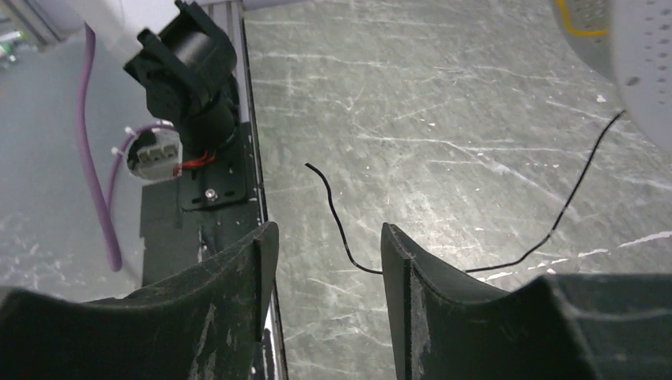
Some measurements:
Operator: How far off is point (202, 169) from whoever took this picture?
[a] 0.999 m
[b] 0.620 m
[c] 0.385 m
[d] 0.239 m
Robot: c
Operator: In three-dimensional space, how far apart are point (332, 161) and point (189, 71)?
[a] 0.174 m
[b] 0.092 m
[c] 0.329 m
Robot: a
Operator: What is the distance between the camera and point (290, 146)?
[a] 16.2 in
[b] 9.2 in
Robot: a
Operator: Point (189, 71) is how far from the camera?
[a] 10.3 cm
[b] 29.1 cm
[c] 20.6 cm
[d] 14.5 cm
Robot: b
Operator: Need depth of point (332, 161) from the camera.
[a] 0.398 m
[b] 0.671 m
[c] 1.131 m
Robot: a
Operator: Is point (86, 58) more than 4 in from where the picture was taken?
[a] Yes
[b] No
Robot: a
